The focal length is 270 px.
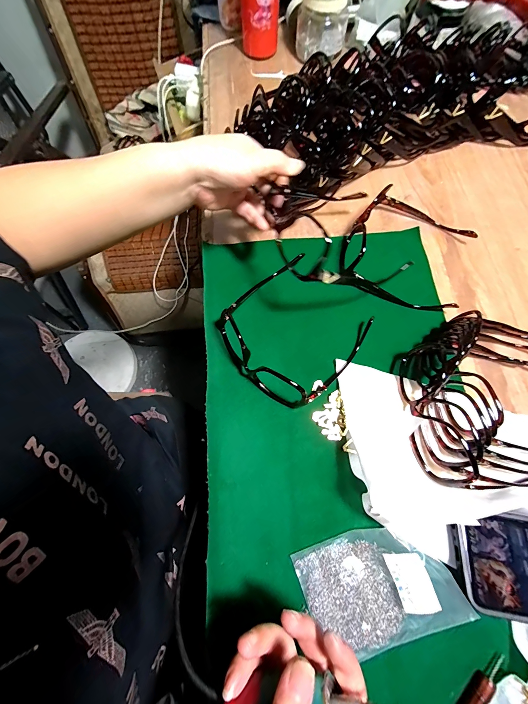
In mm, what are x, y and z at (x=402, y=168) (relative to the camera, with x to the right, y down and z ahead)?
(216, -287, 427)

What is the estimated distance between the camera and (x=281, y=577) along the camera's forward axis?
0.840 ft

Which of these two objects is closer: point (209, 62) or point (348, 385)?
point (348, 385)

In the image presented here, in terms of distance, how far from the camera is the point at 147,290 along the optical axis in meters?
0.90

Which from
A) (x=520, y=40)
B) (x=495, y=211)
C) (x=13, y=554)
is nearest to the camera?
(x=13, y=554)

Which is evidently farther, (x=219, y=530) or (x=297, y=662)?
(x=219, y=530)

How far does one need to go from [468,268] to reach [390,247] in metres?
0.10

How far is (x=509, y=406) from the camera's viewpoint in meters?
0.31

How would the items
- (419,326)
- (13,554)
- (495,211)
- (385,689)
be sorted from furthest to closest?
(495,211), (419,326), (385,689), (13,554)

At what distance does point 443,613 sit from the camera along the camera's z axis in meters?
0.24

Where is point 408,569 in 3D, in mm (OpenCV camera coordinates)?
(127, 192, 240)

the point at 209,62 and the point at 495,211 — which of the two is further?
the point at 209,62

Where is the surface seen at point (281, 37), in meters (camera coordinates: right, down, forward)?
(0.034, -0.617, 0.535)

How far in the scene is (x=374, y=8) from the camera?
468 millimetres

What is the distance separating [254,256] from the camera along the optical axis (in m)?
0.36

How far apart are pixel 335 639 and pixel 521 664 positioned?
194 millimetres

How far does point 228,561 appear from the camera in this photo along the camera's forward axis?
0.26 meters

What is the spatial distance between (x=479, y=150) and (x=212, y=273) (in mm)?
472

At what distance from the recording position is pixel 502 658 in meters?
0.23

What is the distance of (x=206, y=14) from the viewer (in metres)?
0.56

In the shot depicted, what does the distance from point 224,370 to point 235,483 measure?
121mm

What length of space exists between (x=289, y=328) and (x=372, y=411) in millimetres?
134

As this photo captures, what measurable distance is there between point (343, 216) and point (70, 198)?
32.9cm
